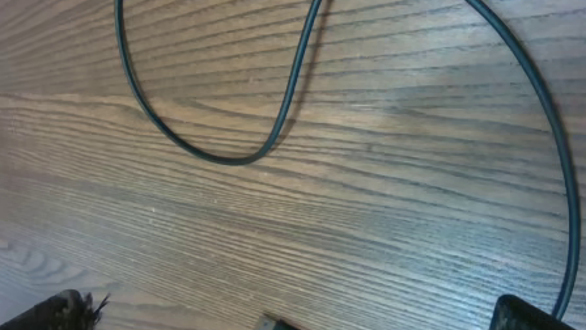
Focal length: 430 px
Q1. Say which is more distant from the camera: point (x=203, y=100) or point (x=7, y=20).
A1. Point (x=7, y=20)

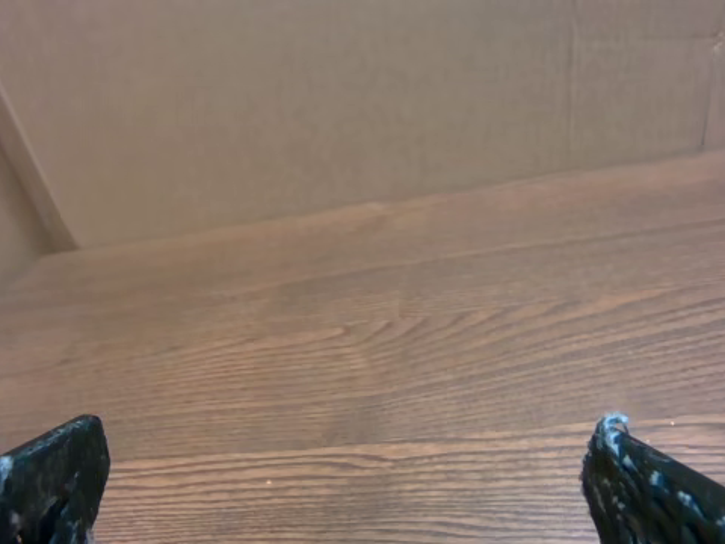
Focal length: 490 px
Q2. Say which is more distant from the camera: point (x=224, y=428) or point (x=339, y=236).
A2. Point (x=339, y=236)

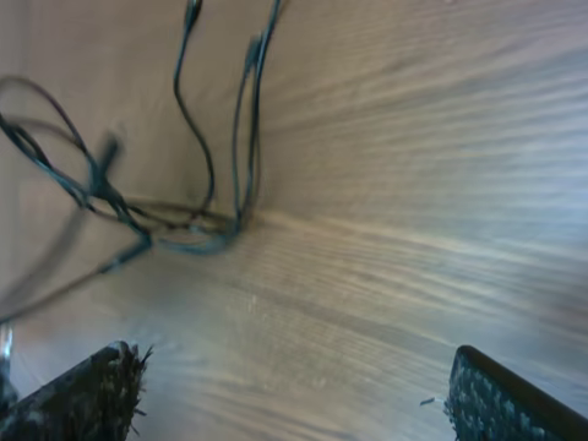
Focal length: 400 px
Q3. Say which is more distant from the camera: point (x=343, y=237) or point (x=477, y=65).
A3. Point (x=343, y=237)

